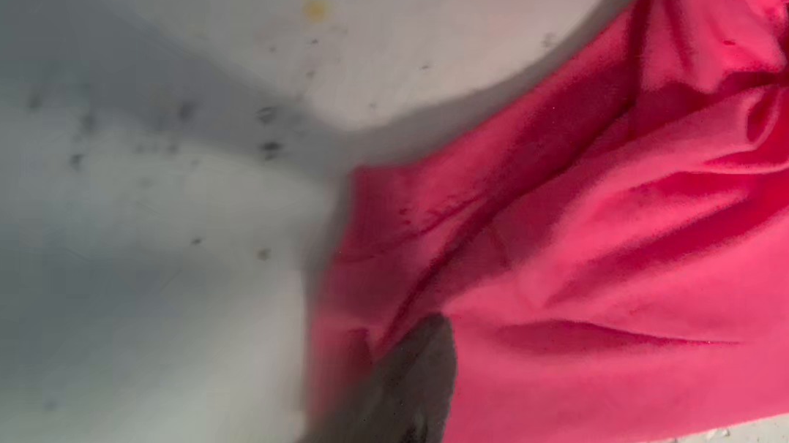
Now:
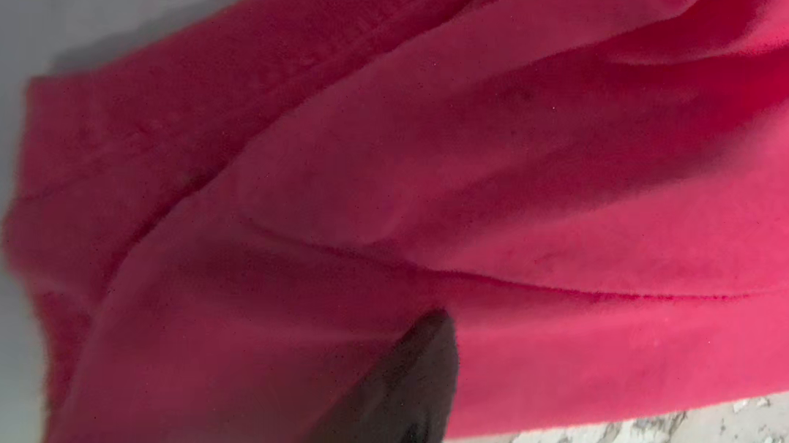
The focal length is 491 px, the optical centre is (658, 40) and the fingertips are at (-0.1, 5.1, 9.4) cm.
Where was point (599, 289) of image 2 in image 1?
[665, 335]
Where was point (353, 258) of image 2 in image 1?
[531, 310]
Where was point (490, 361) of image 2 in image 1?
[592, 397]
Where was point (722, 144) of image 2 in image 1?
[752, 231]
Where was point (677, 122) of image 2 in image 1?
[730, 215]
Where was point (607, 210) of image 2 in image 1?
[678, 276]
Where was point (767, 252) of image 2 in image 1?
[764, 309]
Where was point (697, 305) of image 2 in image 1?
[719, 348]
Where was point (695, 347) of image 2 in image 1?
[711, 381]
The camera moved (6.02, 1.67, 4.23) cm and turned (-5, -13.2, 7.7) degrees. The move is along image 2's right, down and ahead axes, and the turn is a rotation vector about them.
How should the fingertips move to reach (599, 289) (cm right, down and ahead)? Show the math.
In image 1: (665, 335)
Lens distortion: small
With the camera's turn undone = (665, 335) rotated by (5, 13.2, -7.7) degrees = (814, 278)
Parallax in x = 814 - 599 = 215 px
Pixels from centre = 814 - 658 = 156 px
Depth = (focal length * move right - pixels from centre * move ahead) / parallax = (491 * 6.02 - 156 * 4.23) / 215 = (2955.82 - 659.88) / 215 = 2295.94 / 215 = 10.7 cm
Right of the camera: about -1.3 cm
Down from the camera: about 5.0 cm
From the fingertips = (right, down, depth) - fingertips = (-1.3, 5.0, 10.7) - (-0.1, 5.1, 9.4) = (-1.2, -0.1, 1.3) cm
Is that point where the fingertips would close? maybe
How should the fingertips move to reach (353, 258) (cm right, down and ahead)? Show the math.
In image 1: (531, 310)
Lens distortion: small
With the camera's turn undone = (531, 310) rotated by (5, 13.2, -7.7) degrees = (681, 257)
Parallax in x = 681 - 353 = 328 px
Pixels from centre = 681 - 658 = 23 px
Depth = (focal length * move right - pixels from centre * move ahead) / parallax = (491 * 6.02 - 23 * 4.23) / 328 = (2955.82 - 97.29) / 328 = 2858.53 / 328 = 8.7 cm
Right of the camera: about -5.4 cm
Down from the camera: about 3.6 cm
From the fingertips = (right, down, depth) - fingertips = (-5.4, 3.6, 8.7) - (-0.1, 5.1, 9.4) = (-5.3, -1.5, -0.7) cm
Is that point where the fingertips would close? no
